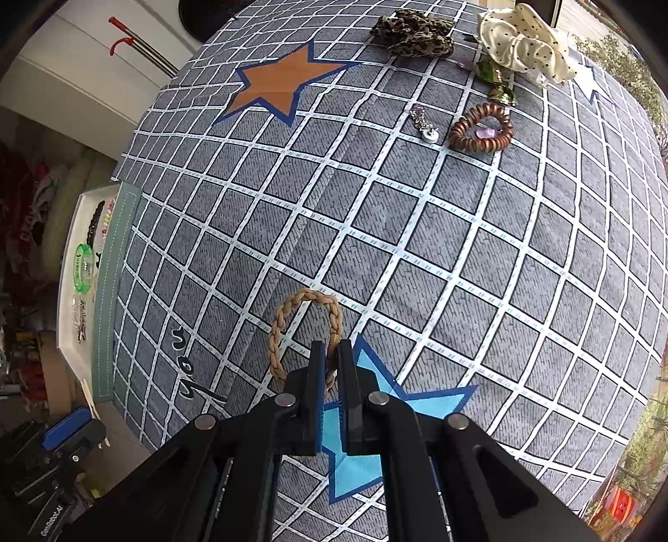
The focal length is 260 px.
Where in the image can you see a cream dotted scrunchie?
(524, 43)

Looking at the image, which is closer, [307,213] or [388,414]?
[388,414]

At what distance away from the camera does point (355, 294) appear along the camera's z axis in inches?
6.67

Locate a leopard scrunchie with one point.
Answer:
[414, 33]

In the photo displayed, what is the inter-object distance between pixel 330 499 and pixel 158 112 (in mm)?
540

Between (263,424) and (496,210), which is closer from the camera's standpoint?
(263,424)

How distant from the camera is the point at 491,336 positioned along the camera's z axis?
142 mm

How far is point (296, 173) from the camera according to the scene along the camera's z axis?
19.5 centimetres

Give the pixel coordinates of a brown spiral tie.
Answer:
[482, 129]

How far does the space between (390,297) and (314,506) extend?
7.32 inches

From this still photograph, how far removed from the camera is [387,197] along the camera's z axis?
174 millimetres

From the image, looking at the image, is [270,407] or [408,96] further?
[408,96]

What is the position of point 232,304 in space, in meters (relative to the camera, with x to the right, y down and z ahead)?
(-0.080, 0.026, 0.192)

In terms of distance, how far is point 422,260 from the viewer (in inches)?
6.34

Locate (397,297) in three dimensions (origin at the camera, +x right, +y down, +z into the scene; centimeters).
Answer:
(4.0, 1.7, 16.1)

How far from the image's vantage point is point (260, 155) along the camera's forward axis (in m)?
0.208

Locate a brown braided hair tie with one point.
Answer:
(278, 329)

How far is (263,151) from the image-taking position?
0.208 metres

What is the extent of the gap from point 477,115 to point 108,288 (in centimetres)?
41.5

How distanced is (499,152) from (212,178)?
25.3cm

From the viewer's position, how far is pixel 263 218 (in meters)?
0.196
